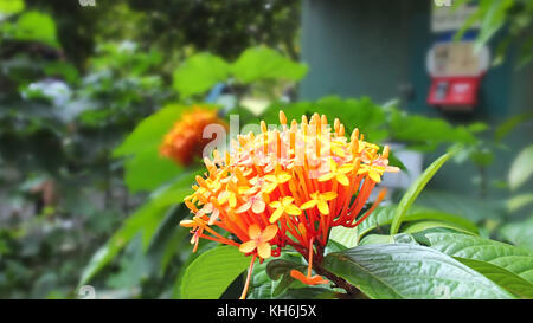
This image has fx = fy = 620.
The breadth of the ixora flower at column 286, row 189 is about 10.6 centimeters.
